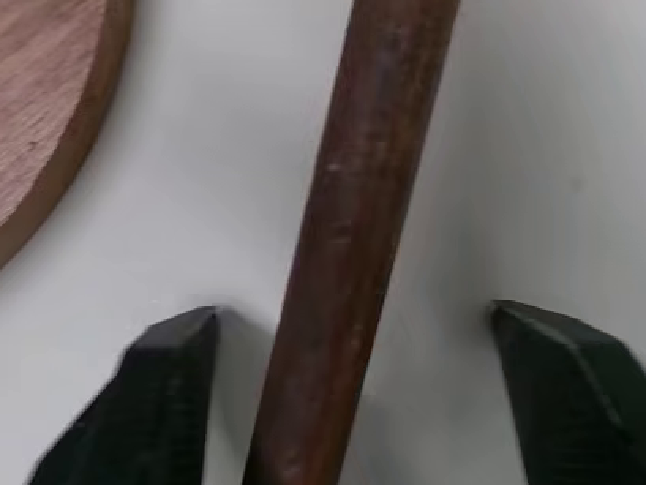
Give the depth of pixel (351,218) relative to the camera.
7.8cm
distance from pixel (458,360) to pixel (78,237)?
6.8cm
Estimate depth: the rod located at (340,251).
7.8cm
